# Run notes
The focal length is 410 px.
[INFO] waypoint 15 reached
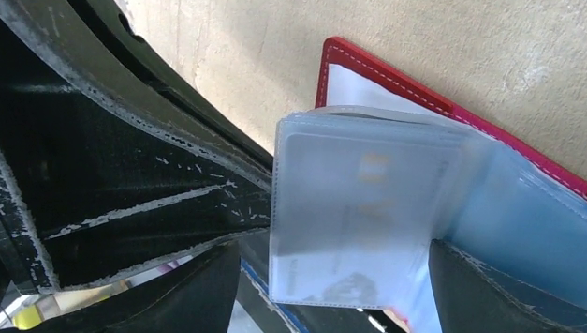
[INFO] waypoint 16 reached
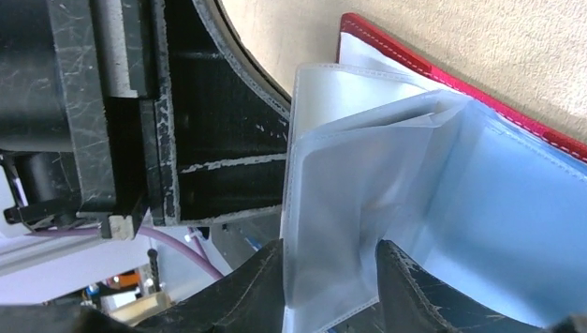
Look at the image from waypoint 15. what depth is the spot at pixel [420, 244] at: Maybe 136 mm.
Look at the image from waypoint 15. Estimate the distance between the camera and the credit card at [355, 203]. Depth: 129 mm.
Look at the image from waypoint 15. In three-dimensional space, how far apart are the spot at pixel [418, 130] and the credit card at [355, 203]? Around 31 mm.
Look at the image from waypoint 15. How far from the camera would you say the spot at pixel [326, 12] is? Roughly 155 mm from the viewpoint.
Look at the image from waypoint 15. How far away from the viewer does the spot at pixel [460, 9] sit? It's about 112 mm away.
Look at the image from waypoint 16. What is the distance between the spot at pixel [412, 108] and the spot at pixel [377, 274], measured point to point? Roughly 61 mm.
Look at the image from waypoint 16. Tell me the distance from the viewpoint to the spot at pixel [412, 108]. Close to 132 mm.
